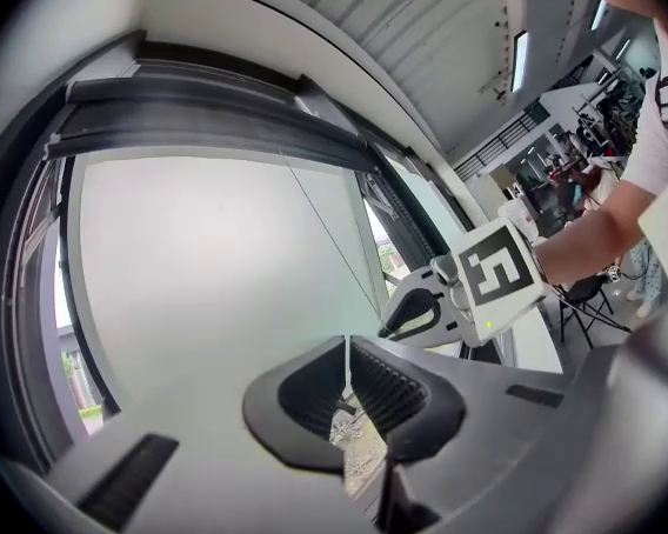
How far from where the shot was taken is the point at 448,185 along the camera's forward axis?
248.4cm

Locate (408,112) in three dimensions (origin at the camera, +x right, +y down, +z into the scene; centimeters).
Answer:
(79.6, -168.1, 142.5)

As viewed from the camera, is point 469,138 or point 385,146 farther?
point 469,138

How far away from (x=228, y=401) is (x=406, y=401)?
1.385 ft

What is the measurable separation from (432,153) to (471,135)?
1.58 metres

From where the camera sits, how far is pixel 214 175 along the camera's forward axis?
1.114ft

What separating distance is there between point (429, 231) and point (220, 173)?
0.63 meters

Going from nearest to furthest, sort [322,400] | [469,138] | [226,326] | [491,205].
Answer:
[322,400] → [226,326] → [491,205] → [469,138]

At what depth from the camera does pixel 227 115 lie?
0.26m

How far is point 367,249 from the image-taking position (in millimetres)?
682

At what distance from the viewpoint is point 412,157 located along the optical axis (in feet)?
6.32

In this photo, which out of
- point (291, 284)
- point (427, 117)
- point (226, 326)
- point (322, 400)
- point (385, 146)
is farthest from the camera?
point (427, 117)

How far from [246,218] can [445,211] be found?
1959 mm

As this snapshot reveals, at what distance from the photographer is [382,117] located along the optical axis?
1295 mm

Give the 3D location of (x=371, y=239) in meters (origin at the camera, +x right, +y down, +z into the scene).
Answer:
(0.142, -0.106, 0.664)

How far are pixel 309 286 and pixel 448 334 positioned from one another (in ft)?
1.26

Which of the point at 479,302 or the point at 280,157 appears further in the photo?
the point at 280,157

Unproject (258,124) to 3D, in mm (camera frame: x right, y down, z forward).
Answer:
(-173, -310, 306)

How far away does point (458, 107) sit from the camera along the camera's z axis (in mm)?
1706

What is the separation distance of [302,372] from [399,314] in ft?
0.57

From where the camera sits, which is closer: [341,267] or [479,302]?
[479,302]

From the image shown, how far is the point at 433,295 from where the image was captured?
7.24 inches

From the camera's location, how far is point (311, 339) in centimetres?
47.2
